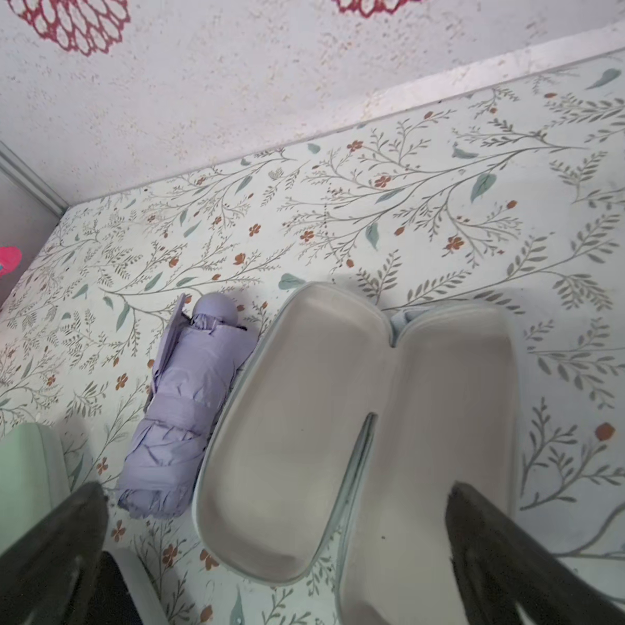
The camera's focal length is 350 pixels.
[request] From the camera's view, which side of the lilac umbrella at (182, 411) should you push, right or left, to slide it away from the open sleeve at (294, 433)?
[reply] right
[request] Would it be wrong to say the gripper is to the right of the lilac umbrella at (182, 411) in the wrist camera image?
[reply] no
